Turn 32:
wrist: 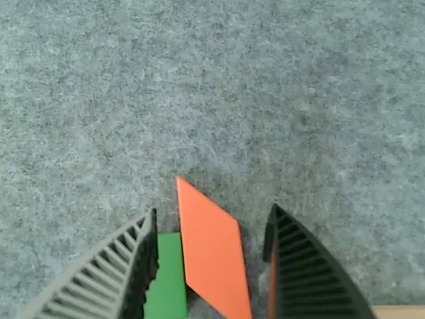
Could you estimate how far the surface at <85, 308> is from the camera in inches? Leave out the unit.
3.2
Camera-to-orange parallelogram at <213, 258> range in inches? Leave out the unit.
6.4
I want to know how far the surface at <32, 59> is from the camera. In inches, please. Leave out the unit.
7.7
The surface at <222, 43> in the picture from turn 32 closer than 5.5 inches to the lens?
No
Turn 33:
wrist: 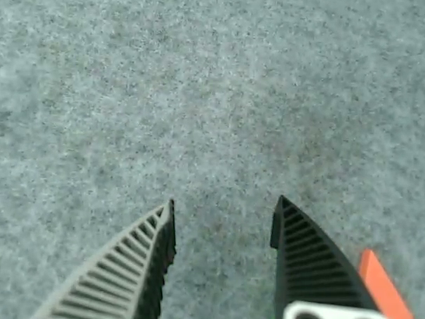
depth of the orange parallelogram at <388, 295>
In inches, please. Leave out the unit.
6.3
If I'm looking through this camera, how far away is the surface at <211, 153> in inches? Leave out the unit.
6.9
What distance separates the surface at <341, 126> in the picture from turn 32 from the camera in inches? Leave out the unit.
7.8
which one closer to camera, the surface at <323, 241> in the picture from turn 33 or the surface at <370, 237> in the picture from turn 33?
surface at <323, 241> in the picture from turn 33
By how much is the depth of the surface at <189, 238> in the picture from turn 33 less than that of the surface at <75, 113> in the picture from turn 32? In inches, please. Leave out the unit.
1.1
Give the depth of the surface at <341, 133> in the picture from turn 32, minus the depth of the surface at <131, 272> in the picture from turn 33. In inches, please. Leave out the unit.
4.2
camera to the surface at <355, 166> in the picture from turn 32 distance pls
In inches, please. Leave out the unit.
7.6
